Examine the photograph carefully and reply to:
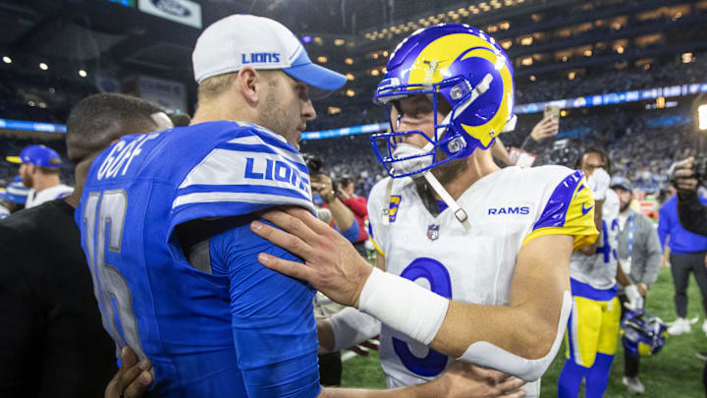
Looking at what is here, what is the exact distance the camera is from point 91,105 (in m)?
1.92

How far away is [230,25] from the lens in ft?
4.71

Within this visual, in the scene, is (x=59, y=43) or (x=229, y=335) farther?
(x=59, y=43)

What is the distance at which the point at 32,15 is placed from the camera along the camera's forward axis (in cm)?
1900

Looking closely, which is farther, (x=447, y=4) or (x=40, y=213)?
(x=447, y=4)

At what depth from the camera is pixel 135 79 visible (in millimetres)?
24859

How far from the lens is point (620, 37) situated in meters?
32.5

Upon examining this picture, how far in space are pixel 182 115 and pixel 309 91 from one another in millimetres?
1855

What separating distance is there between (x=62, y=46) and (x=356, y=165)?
21592 mm

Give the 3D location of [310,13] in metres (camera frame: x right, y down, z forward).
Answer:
(-1.05, -4.55, 9.88)

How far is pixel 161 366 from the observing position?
3.51 feet

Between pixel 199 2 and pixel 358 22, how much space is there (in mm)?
16689

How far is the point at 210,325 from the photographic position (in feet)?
3.36

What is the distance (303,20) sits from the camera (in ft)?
21.0

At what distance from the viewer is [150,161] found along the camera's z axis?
1.01m

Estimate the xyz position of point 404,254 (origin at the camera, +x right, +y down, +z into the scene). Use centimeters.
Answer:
(20, 22, 159)

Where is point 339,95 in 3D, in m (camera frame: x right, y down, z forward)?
(-1.21, -8.74, 34.16)

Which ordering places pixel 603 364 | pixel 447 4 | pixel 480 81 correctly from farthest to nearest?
pixel 447 4 → pixel 603 364 → pixel 480 81

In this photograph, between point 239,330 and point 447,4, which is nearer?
point 239,330

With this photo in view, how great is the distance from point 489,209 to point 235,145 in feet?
3.06

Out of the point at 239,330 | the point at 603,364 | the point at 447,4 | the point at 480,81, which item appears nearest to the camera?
the point at 239,330

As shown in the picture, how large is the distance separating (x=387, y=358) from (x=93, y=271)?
1.09 meters

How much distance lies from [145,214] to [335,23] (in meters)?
36.3
